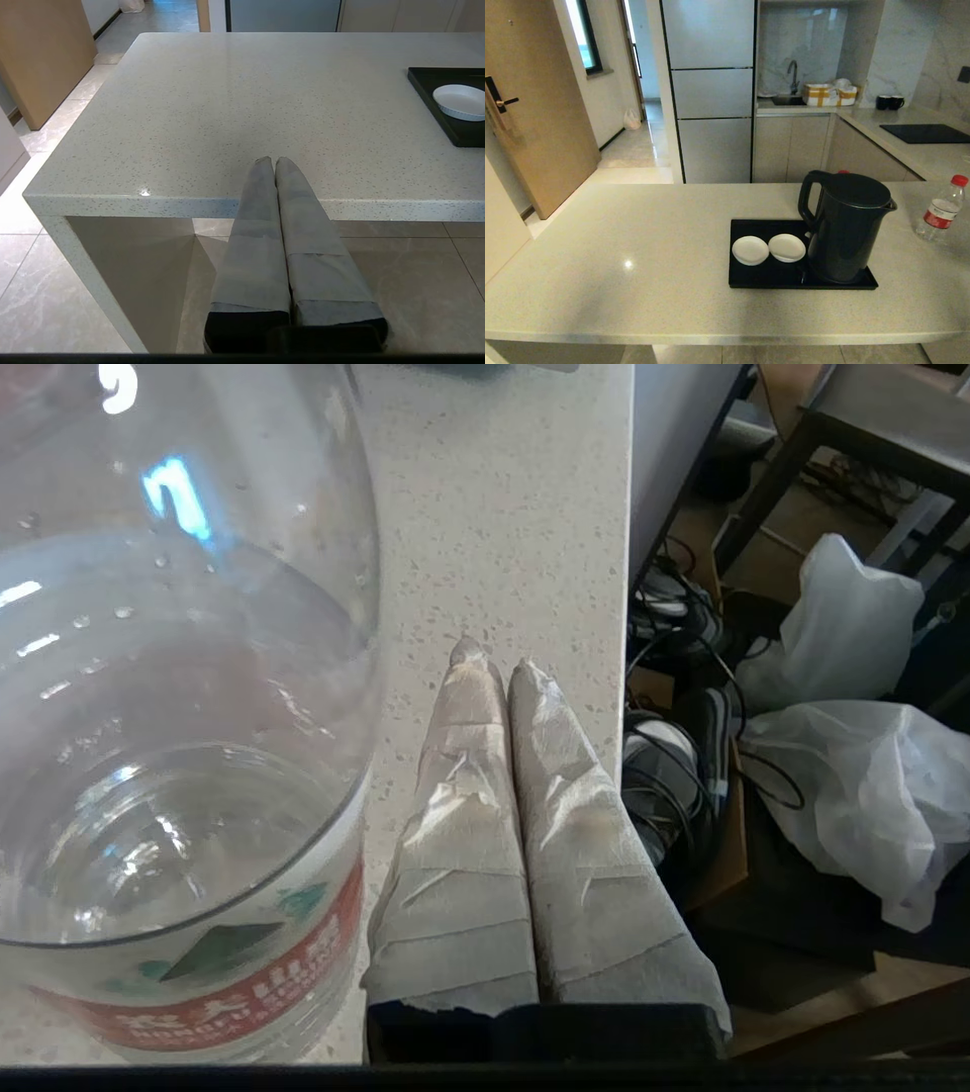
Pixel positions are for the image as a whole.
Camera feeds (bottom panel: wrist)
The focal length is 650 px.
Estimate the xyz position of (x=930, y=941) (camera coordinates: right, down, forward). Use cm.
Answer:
(60.5, 29.2, 91.4)

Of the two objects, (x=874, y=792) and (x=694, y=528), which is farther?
(x=694, y=528)

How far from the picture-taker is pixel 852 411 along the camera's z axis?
111.9 centimetres

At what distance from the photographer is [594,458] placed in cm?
34.7

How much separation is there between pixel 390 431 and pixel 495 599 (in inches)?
4.74

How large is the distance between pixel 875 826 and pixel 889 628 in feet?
1.063

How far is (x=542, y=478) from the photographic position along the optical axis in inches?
12.84

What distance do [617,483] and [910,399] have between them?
47.13 inches

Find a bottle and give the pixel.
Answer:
(104, 719)

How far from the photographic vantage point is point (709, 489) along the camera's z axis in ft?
5.459

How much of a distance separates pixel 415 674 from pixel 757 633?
0.966m

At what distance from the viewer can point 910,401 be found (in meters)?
1.195

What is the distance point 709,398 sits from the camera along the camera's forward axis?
687mm

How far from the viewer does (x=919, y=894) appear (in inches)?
33.44

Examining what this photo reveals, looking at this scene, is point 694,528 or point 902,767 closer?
point 902,767

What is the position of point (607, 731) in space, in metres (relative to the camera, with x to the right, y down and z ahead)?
(0.044, 0.001, 0.240)

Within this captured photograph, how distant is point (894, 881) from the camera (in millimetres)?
818

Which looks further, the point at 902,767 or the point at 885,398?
the point at 885,398
